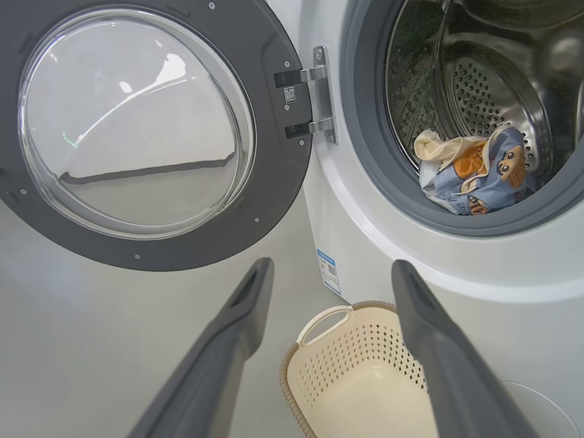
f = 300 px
Does the camera see the cream basket at [354, 376] from a shorter distance than point [507, 344]? Write 1 for yes and 0 for no.
Answer: 0
Quick one: depth of point [174, 86] (millimetres)? Tell me briefly.
Answer: The range from the camera to point [174, 86] is 365 mm.
How far away does point [66, 410] sit from the point where this was shot (millimetres)? Tell me briefly.
Answer: The camera sees point [66, 410] at a depth of 549 mm.
Next, the distance between point [342, 17] and the cream basket at [354, 376]. I need it in millimetres. Tell me briefly.
Answer: A straight line from point [342, 17] to the cream basket at [354, 376] would be 549 mm long.
